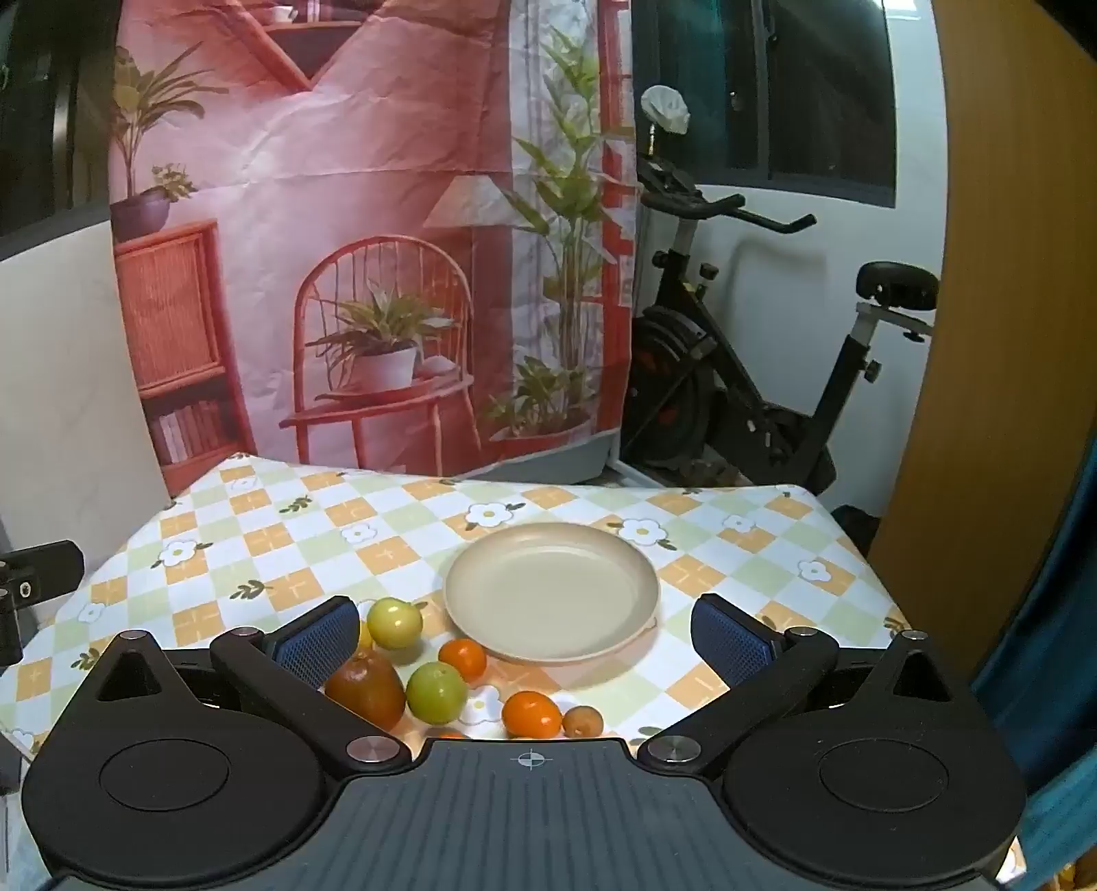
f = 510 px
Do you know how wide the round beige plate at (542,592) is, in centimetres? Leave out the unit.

19

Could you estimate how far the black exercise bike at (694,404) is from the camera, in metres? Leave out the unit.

1.39

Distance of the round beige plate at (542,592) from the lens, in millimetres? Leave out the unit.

474

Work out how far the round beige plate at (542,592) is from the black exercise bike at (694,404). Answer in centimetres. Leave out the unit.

107

